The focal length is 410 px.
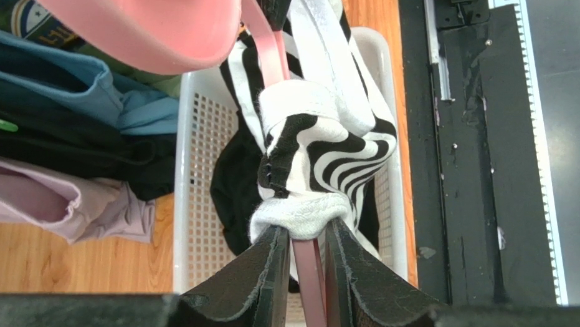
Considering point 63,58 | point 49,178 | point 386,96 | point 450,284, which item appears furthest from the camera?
point 450,284

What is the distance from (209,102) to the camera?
1.822 feet

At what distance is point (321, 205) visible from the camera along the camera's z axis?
0.13 metres

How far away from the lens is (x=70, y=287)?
63.3 cm

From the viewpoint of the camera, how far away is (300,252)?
0.13m

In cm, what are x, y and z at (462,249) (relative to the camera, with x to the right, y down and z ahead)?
(21.5, 10.7, 48.9)

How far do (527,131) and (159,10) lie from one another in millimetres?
520

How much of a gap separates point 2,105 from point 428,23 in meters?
0.51

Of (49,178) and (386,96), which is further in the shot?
(386,96)

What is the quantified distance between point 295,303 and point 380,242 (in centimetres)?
12.5

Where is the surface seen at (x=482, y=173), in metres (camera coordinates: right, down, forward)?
(0.245, 0.012, 0.501)

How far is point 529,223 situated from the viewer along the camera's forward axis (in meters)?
0.47

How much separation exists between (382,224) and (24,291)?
1.895 feet

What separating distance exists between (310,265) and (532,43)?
53.5cm

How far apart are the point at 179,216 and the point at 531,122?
45.2 cm

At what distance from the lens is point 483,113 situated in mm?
516

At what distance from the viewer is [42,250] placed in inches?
26.08

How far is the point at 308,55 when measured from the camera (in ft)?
0.47

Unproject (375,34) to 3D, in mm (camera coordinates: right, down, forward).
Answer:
(100, -150, 470)

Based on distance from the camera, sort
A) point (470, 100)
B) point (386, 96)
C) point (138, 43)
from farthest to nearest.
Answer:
point (470, 100), point (386, 96), point (138, 43)

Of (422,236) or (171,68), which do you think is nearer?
(171,68)

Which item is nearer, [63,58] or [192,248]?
[63,58]

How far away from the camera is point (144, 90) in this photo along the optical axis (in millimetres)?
596
